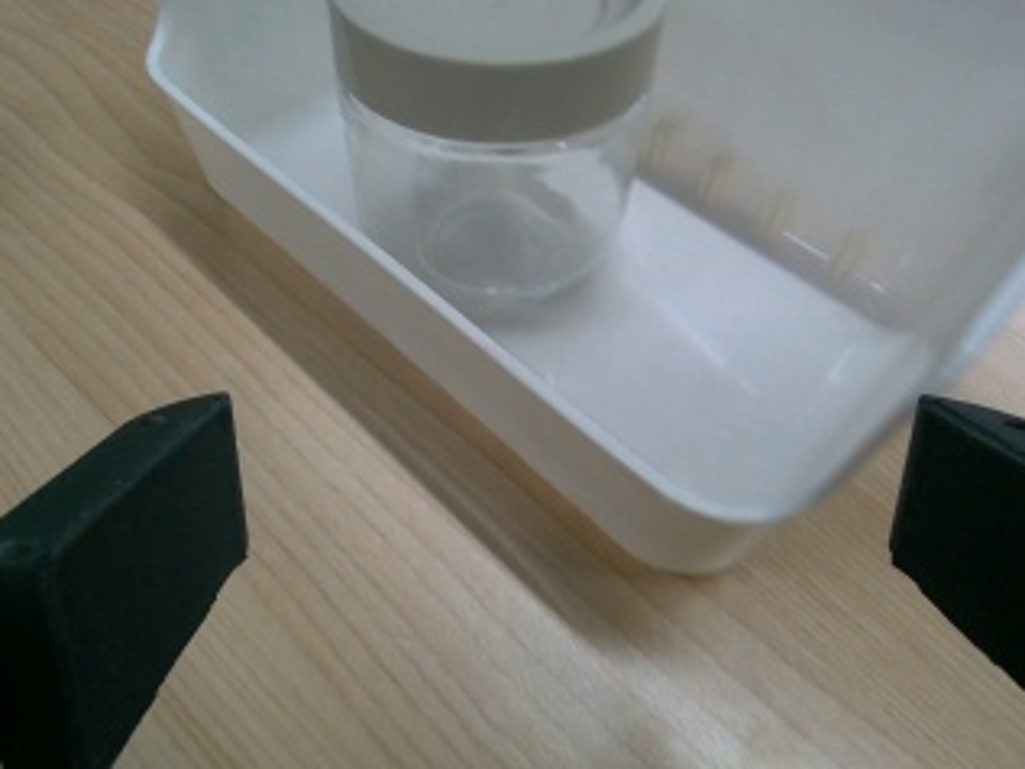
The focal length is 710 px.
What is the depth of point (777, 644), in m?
0.164
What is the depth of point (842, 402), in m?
0.202
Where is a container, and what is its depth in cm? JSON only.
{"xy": [897, 134], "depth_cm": 20.0}
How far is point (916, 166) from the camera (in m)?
0.200
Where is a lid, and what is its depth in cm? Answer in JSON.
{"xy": [483, 66], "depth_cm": 13.9}
